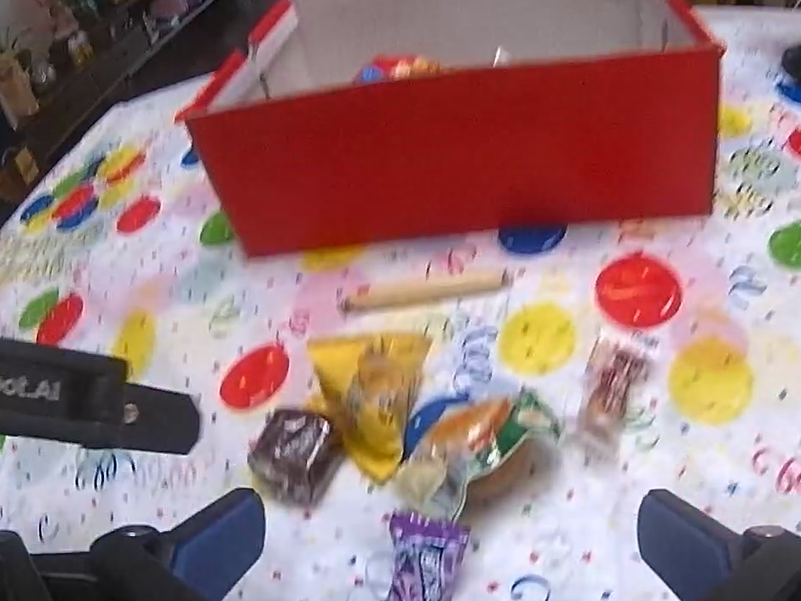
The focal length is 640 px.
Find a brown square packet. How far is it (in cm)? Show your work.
Pixel: (292, 453)
Endpoints: (260, 432), (333, 477)
Size in pixels = √((333 - 260)² + (477 - 432)²) = 86 px
Real size ≈ 3.6 cm
Distance = focal length × real size / size in pixels = 640 × 3.6 / 86 = 26.8 cm
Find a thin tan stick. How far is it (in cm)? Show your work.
Pixel: (425, 290)
Endpoints: (340, 303), (513, 276)
Size in pixels = √((513 - 340)² + (303 - 276)²) = 175 px
Real size ≈ 9.1 cm
Distance = focal length × real size / size in pixels = 640 × 9.1 / 175 = 33.3 cm
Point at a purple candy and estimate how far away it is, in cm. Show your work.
Pixel: (425, 574)
Endpoints: (391, 567), (456, 580)
Size in pixels = √((456 - 391)² + (580 - 567)²) = 66 px
Real size ≈ 2.4 cm
Distance = focal length × real size / size in pixels = 640 × 2.4 / 66 = 23.3 cm
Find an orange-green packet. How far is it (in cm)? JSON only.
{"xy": [486, 441], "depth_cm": 22.7}
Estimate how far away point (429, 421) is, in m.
0.28
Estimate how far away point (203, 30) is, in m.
3.36
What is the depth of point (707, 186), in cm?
32.0
